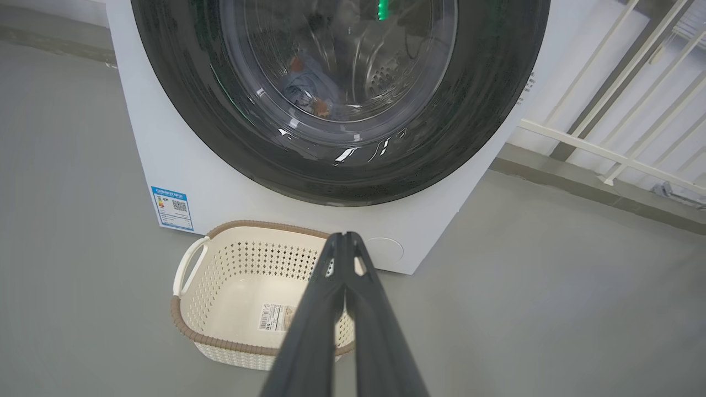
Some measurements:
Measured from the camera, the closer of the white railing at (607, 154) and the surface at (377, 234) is the surface at (377, 234).
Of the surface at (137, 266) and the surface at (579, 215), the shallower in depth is the surface at (137, 266).
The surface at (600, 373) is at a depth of 57 cm.
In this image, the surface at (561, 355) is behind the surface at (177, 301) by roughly 24 cm.
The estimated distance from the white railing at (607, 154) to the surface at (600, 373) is 123 cm.
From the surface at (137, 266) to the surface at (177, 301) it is 23 cm.
